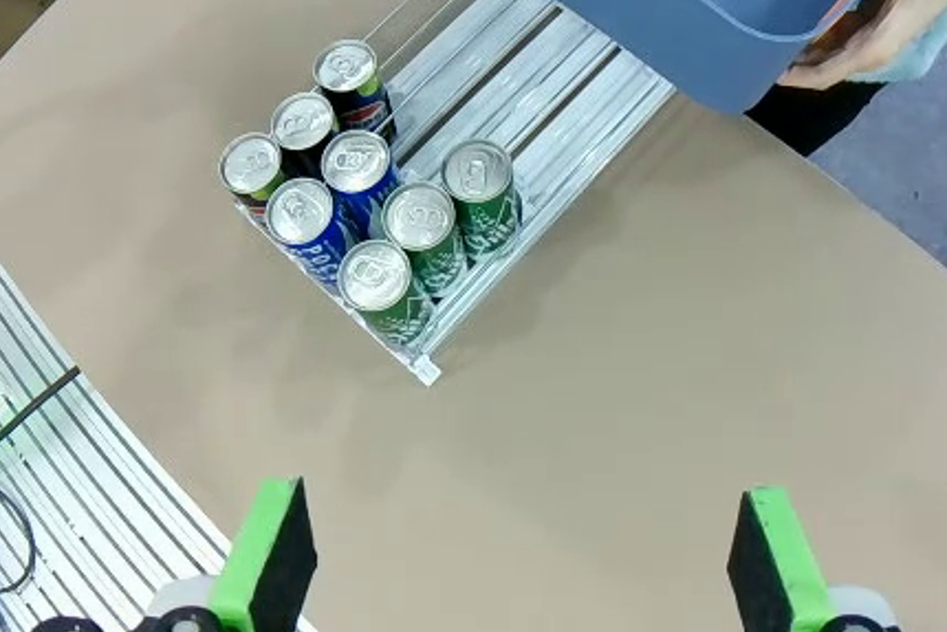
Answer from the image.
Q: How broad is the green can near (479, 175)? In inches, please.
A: 1.7 inches
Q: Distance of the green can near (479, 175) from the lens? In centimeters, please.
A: 55.9 centimeters
